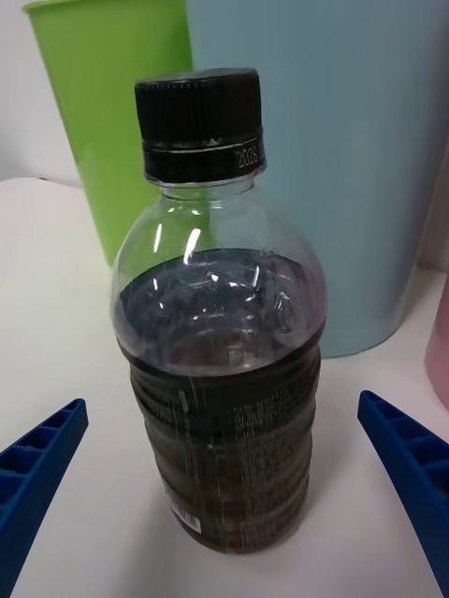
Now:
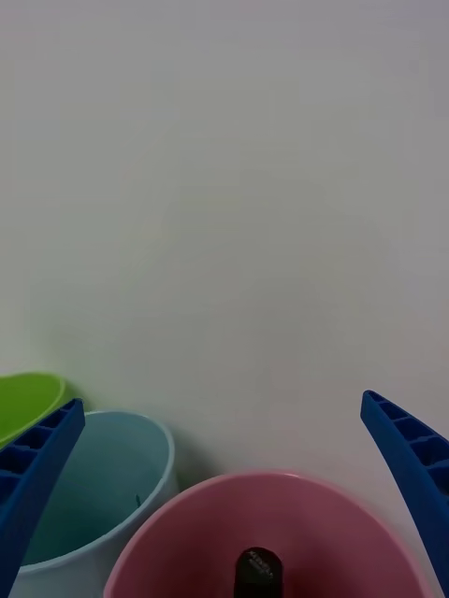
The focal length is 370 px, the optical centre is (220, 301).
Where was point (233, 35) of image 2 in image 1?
out of view
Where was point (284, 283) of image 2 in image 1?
out of view
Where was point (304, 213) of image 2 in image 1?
out of view
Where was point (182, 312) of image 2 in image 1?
out of view
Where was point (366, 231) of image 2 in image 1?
out of view
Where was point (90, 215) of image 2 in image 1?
out of view
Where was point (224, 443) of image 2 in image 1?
out of view
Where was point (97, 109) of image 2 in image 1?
out of view
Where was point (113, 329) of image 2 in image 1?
out of view
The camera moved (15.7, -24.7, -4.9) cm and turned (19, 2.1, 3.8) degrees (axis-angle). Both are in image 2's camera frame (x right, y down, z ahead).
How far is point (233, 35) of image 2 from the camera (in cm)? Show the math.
Match in image 1: out of view, so can't triangulate
Estimated depth ≈ 22.4 cm
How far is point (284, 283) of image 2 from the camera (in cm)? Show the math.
Match in image 1: out of view, so can't triangulate
Estimated depth ≈ 25.3 cm
